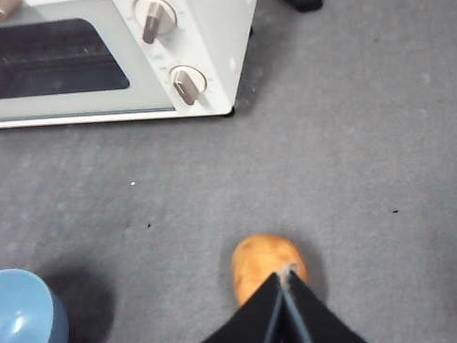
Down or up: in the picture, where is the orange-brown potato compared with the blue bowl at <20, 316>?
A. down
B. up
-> B. up
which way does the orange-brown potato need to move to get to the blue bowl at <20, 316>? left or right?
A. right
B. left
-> B. left
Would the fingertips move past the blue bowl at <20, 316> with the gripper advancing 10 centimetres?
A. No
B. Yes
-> A. No
